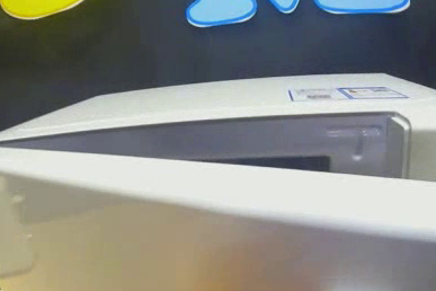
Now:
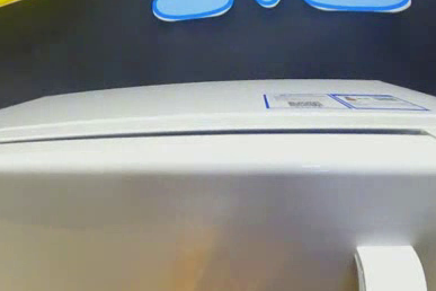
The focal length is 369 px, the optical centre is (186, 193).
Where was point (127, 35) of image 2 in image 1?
[165, 40]
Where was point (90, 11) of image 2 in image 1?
[130, 20]
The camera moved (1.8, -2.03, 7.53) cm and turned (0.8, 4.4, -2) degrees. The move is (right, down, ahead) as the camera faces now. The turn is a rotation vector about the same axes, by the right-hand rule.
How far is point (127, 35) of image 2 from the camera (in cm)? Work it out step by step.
Same point in image 1: (165, 40)
Lens distortion: too large to triangulate
Estimated depth ≈ 48.8 cm
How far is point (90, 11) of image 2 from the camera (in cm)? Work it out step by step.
Same point in image 1: (130, 20)
Lens distortion: too large to triangulate
Estimated depth ≈ 48.3 cm
